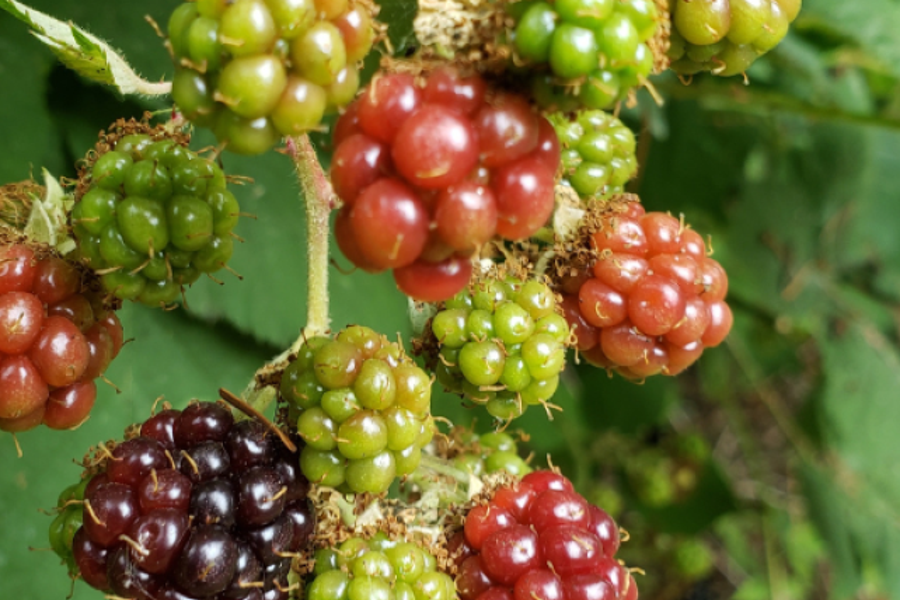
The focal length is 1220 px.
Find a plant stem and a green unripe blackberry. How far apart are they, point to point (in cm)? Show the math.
Plant stem: at (317, 230), depth ~ 10.9 cm
Green unripe blackberry: at (153, 217), depth ~ 10.1 cm
Offset in the image plane ~ 1.4 cm
Depth offset = 10.9 - 10.1 = 0.8 cm
Distance = sqrt(offset in the image plane**2 + depth offset**2) = sqrt(1.4**2 + 0.8**2) = 1.6 cm
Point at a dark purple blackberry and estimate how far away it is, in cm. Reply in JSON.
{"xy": [195, 523], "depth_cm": 9.8}
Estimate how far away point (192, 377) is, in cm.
16.4
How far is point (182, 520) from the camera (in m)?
0.097
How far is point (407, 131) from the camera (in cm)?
8.2
